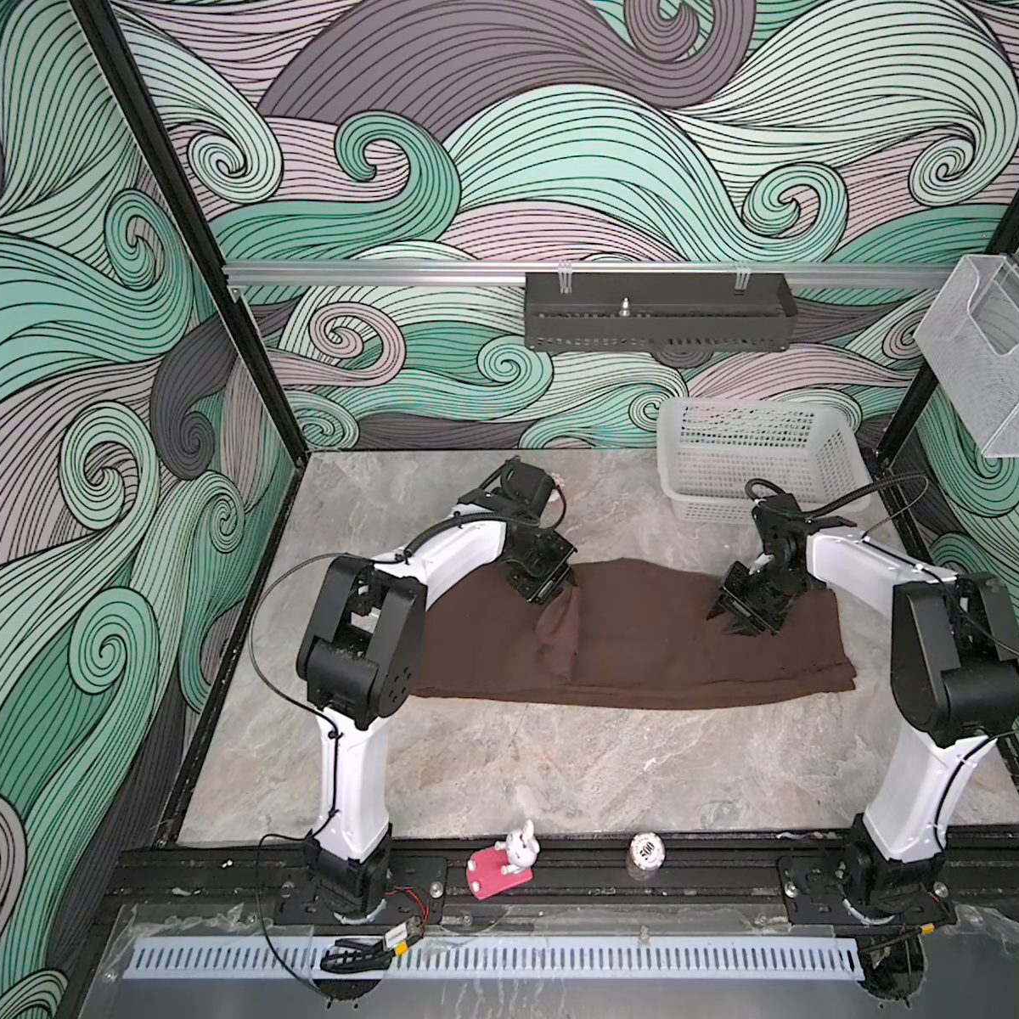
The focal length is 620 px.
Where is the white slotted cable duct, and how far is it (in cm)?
(680, 957), 70.9 cm
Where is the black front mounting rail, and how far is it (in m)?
(1003, 878), 0.760 m
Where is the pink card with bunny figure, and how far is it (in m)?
(505, 865), 0.721 m
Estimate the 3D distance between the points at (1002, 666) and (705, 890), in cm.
45.8
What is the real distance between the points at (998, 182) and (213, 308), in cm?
121.1
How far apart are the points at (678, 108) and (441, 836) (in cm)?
100.8
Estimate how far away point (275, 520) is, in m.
1.194
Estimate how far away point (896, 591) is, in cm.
54.1
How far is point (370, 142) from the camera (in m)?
0.858
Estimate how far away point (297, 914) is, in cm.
72.6
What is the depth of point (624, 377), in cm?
114.6
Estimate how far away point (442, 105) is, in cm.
82.2
